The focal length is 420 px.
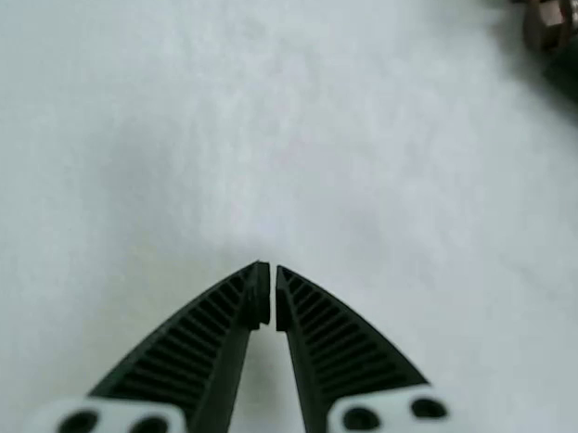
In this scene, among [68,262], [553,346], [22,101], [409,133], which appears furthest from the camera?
[22,101]

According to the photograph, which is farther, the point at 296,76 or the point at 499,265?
the point at 296,76

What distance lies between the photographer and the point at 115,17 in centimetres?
19.5

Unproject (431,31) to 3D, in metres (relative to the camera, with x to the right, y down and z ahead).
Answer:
(0.052, -0.067, 0.152)

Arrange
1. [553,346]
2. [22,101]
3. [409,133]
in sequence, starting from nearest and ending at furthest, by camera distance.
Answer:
[553,346]
[409,133]
[22,101]

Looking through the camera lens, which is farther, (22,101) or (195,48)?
(22,101)

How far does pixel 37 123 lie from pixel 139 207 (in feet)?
0.24

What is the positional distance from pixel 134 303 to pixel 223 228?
46mm

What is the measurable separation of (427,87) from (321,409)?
116mm

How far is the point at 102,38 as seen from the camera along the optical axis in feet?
0.64

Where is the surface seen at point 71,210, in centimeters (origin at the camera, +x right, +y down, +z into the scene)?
(-9.3, -0.2, 18.1)

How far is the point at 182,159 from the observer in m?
0.17

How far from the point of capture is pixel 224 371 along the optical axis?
0.306ft

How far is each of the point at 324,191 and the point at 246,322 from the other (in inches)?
2.31

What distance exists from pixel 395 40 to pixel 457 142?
0.150 ft

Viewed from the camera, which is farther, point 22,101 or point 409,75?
point 22,101

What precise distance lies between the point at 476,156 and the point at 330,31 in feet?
0.24

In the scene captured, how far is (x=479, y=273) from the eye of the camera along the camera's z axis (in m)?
0.13

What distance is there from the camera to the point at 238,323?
0.11m

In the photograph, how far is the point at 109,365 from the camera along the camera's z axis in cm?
16.2

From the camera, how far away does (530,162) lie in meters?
0.13

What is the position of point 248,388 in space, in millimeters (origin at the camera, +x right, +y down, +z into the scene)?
(-14, 59, 144)

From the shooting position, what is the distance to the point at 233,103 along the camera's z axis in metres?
0.17
